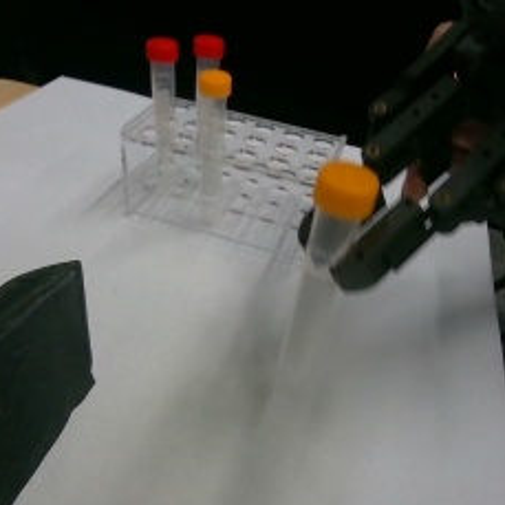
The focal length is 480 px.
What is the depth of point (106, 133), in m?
0.482
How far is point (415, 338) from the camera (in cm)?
32.0
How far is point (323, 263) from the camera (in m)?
0.180
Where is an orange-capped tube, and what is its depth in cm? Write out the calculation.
Pixel: (338, 217)
Edges: (327, 266), (353, 163)
Apparent size = sqrt((353 - 327)**2 + (266 - 163)**2) = 106 px
Physical size ~ 3.9 cm
Distance from the camera = focal length * physical size / apparent size = 480 * 3.9 / 106 = 17.7 cm
